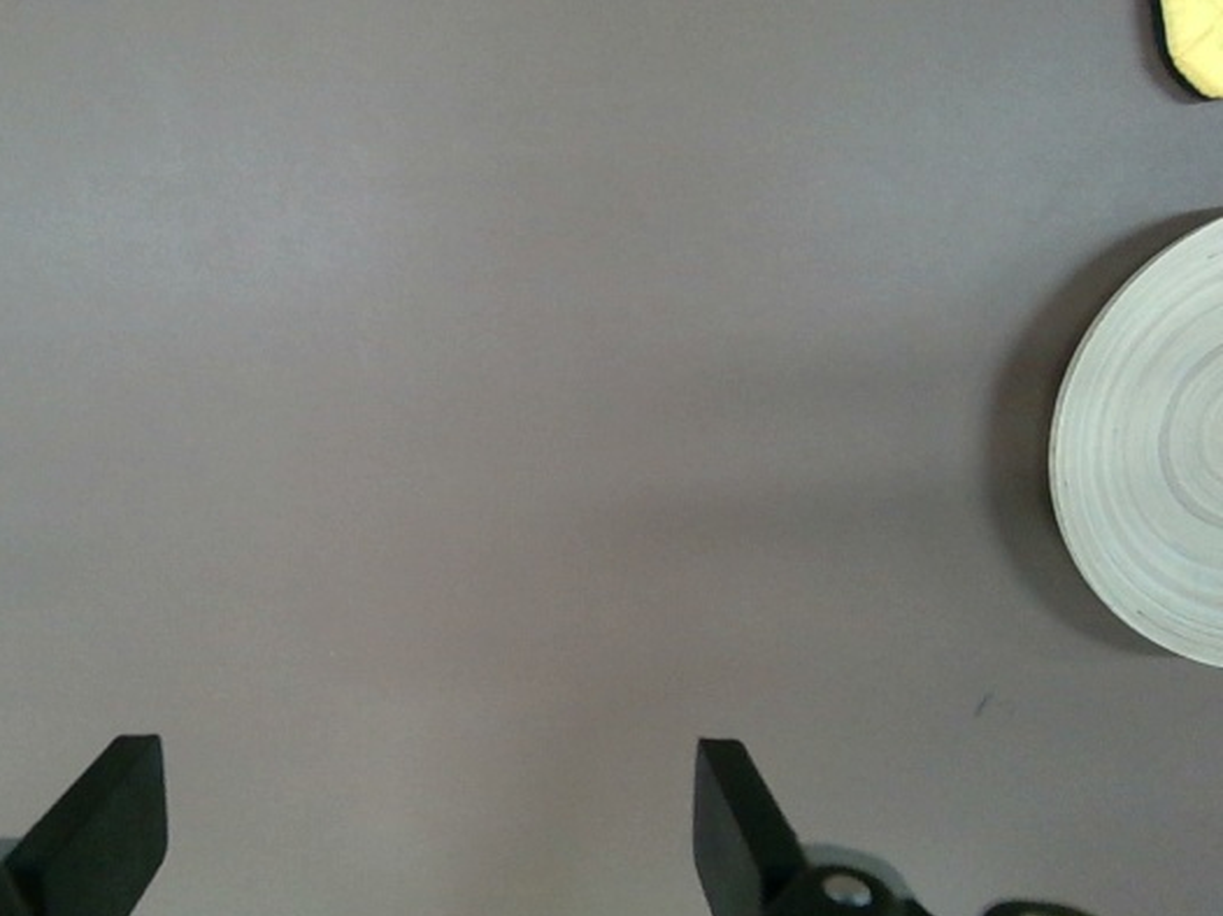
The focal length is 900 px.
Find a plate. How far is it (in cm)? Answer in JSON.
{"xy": [1154, 468], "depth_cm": 58.1}
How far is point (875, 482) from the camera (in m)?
0.61
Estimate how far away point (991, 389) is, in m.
0.59
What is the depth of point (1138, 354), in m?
0.56
